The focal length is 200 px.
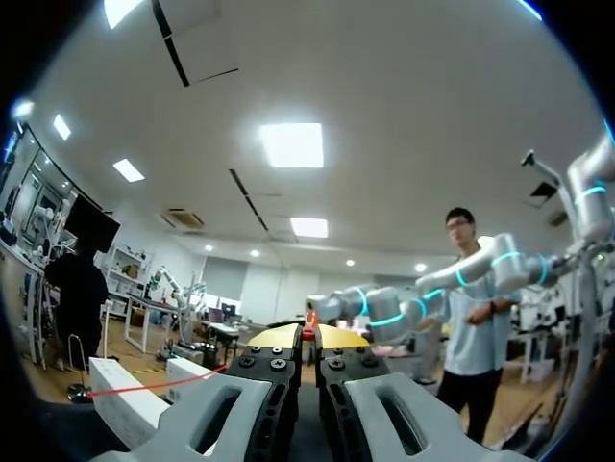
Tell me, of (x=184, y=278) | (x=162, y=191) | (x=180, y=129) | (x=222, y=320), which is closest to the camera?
(x=180, y=129)

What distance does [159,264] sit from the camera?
4.155 m

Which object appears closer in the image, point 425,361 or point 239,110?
point 239,110

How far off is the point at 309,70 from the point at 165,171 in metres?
2.508

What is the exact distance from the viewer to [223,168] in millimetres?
2340

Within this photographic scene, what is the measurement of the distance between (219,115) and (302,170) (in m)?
1.144

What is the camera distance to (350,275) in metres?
5.209

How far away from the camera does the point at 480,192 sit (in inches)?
80.06

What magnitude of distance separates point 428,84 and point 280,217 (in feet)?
9.349

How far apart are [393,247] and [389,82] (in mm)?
3296

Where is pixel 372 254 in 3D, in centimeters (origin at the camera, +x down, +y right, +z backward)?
(34.5, 126.7, -414.7)

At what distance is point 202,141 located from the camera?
1904 mm

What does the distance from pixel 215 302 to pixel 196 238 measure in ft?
5.819

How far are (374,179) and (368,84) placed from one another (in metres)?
1.218

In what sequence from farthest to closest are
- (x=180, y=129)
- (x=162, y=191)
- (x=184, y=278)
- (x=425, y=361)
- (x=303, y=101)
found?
(x=184, y=278)
(x=162, y=191)
(x=425, y=361)
(x=180, y=129)
(x=303, y=101)

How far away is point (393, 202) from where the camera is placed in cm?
264.1

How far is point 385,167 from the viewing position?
2.084 metres

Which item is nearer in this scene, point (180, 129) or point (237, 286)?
point (180, 129)

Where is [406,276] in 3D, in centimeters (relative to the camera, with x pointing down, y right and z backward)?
(107.9, 265.8, -520.7)

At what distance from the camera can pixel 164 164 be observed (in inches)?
87.45

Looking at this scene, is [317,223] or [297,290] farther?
[297,290]

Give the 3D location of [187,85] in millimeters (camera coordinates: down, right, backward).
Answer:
(-1406, -1141, -1204)

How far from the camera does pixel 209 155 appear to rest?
6.923ft
